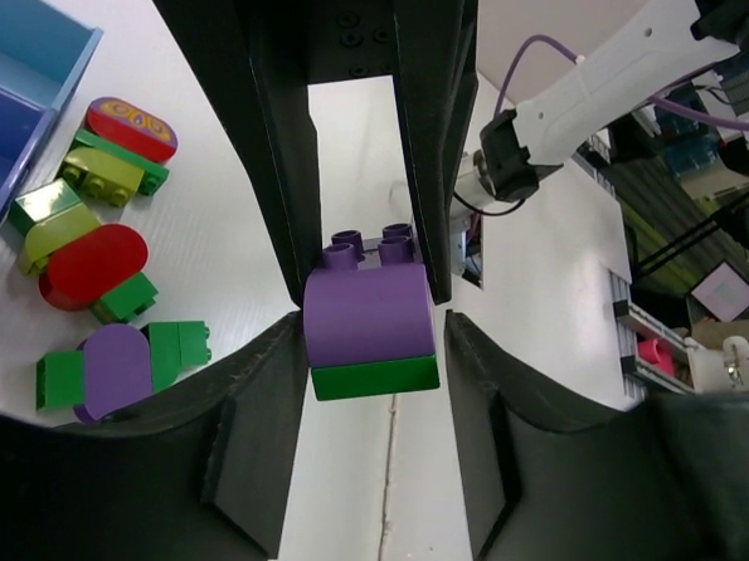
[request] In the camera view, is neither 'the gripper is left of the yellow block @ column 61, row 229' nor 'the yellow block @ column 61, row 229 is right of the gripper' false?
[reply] no
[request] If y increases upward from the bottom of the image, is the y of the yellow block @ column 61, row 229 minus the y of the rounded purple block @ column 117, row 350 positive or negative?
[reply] positive
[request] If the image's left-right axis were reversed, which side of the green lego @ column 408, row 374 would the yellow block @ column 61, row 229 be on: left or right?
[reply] right
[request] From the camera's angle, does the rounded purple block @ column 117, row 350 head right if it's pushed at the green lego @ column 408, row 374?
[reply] yes
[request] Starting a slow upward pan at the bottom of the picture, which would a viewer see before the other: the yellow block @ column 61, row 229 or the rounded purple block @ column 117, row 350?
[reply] the rounded purple block
